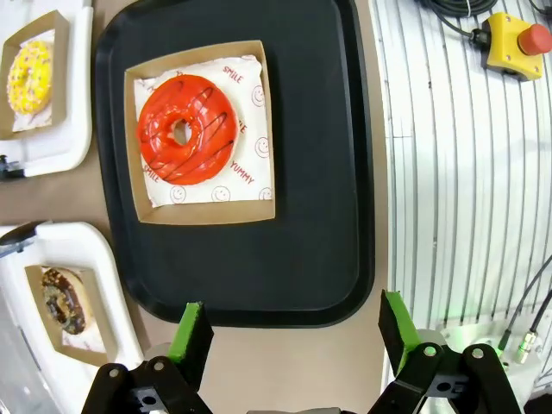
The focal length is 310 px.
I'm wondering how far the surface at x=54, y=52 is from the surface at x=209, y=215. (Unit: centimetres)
About 26.7 cm.

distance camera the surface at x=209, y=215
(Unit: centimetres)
About 27.7 cm.

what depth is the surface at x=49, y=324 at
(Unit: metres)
About 0.359 m.

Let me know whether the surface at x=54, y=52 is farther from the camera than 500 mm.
Nope.

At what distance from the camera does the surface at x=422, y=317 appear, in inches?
About 16.8 in.

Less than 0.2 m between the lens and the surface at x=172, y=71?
Nope.

